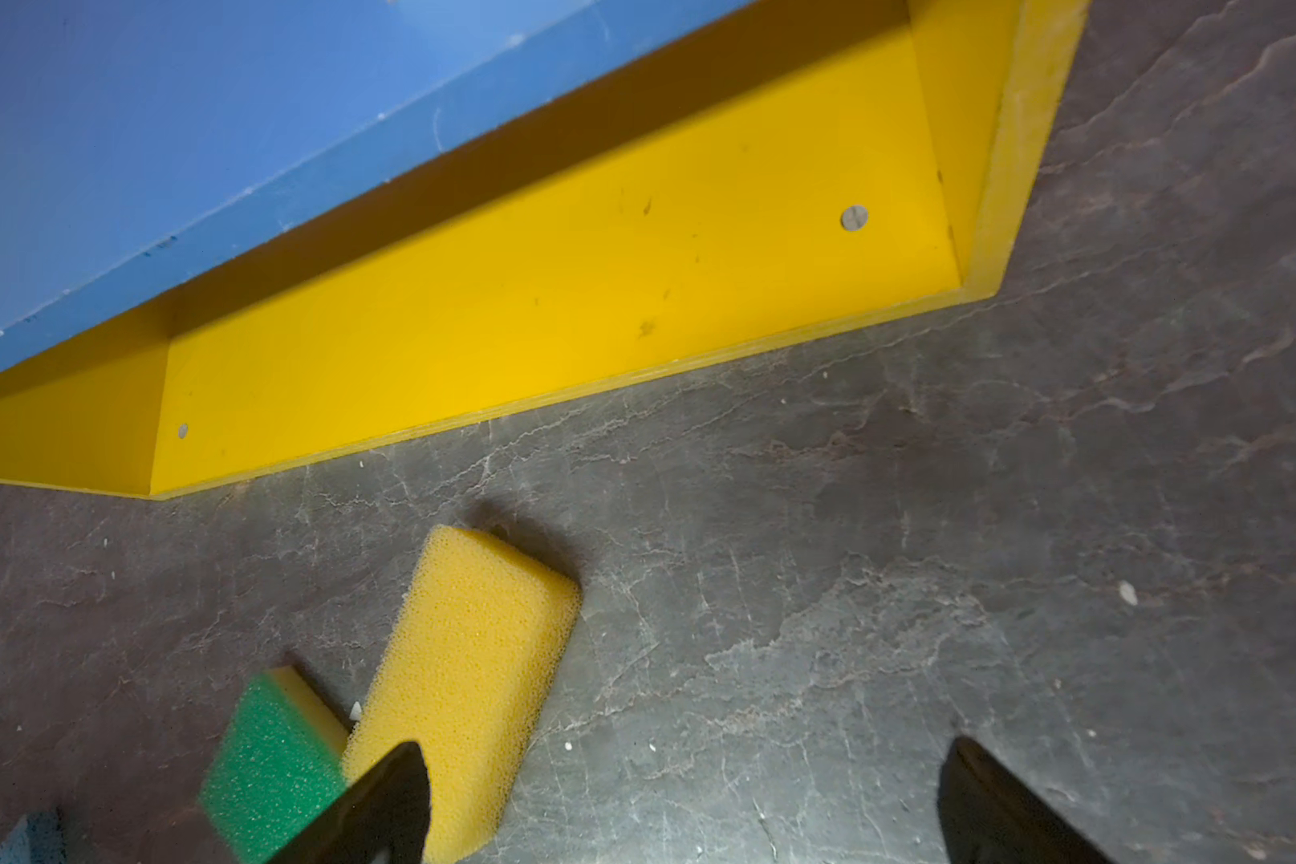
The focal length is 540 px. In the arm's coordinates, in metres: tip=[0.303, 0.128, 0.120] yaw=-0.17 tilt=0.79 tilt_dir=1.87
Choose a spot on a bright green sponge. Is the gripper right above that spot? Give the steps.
Bright green sponge: at (276, 776)
Where the gripper would land: (806, 694)
Offset right in the picture ≈ -0.248 m
Offset up in the picture ≈ -0.048 m
Picture right, in the arm's axes = (cos(yaw), sin(yaw)) = (cos(-0.17), sin(-0.17)) = (0.986, -0.169)
Picture up, in the arm's axes = (-sin(yaw), cos(yaw)) = (0.169, 0.986)
Move = offset right × picture right + offset up × picture up = -0.248 × (0.986, -0.169) + (-0.048) × (0.169, 0.986) = (-0.253, -0.005) m
Goal = tip + move = (0.303, 0.128) + (-0.253, -0.005) = (0.050, 0.123) m
Distance to move = √((-0.253)² + (-0.005)²) = 0.253 m
Lined up (within 0.02 m)? 0.253 ≥ 0.02, so no
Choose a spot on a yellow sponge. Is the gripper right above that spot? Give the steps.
Yellow sponge: at (489, 610)
Where the gripper would land: (806, 694)
Offset right in the picture ≈ -0.120 m
Offset up in the picture ≈ 0.026 m
Picture right, in the arm's axes = (cos(yaw), sin(yaw)) = (cos(-0.17), sin(-0.17)) = (0.986, -0.169)
Picture up, in the arm's axes = (-sin(yaw), cos(yaw)) = (0.169, 0.986)
Move = offset right × picture right + offset up × picture up = -0.120 × (0.986, -0.169) + 0.026 × (0.169, 0.986) = (-0.114, 0.046) m
Goal = tip + move = (0.303, 0.128) + (-0.114, 0.046) = (0.189, 0.174) m
Distance to move = √((-0.114)² + 0.046²) = 0.123 m
Lined up (within 0.02 m)? 0.123 ≥ 0.02, so no
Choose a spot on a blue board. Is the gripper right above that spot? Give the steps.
Blue board: at (136, 135)
Where the gripper would land: (806, 694)
Offset right in the picture ≈ -0.142 m
Offset up in the picture ≈ 0.142 m
Picture right, in the arm's axes = (cos(yaw), sin(yaw)) = (cos(-0.17), sin(-0.17)) = (0.986, -0.169)
Picture up, in the arm's axes = (-sin(yaw), cos(yaw)) = (0.169, 0.986)
Move = offset right × picture right + offset up × picture up = -0.142 × (0.986, -0.169) + 0.142 × (0.169, 0.986) = (-0.116, 0.164) m
Goal = tip + move = (0.303, 0.128) + (-0.116, 0.164) = (0.187, 0.292) m
Distance to move = √((-0.116)² + 0.164²) = 0.201 m
Lined up (within 0.02 m)? 0.201 ≥ 0.02, so no
